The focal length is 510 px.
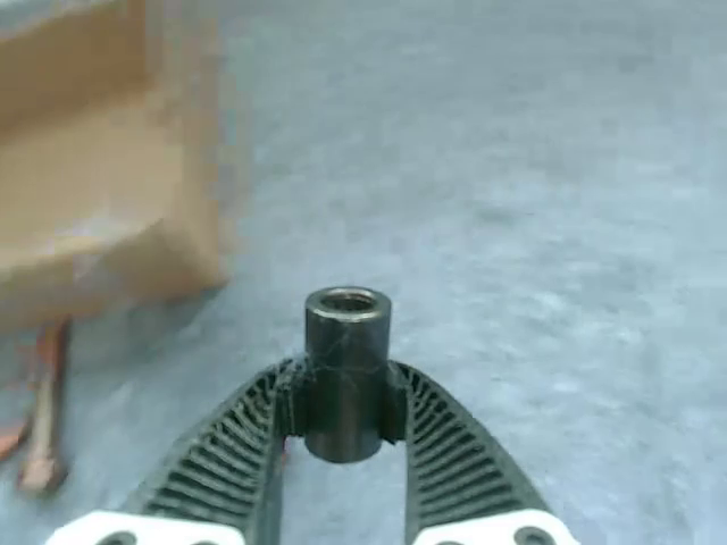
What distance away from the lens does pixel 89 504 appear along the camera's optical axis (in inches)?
7.56

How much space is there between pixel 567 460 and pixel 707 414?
0.149 ft

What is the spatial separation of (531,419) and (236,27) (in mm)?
268

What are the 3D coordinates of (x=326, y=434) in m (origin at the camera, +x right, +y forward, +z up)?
(-0.011, 0.112, -0.035)

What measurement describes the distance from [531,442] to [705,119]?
5.79 inches

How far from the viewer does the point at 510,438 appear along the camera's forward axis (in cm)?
16.9

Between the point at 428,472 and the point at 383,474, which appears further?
the point at 383,474

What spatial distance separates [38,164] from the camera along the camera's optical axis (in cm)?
28.6

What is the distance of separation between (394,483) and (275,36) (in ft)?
0.80

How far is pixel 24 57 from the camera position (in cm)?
26.7

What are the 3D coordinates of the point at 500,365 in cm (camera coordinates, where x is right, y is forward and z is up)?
(4.4, 18.1, -3.3)

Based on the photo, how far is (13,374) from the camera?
227 millimetres

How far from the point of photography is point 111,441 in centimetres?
20.2

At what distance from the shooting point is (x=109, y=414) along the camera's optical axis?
0.680 ft

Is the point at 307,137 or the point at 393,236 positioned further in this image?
the point at 307,137

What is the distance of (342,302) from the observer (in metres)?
0.12

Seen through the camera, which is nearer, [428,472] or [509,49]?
[428,472]
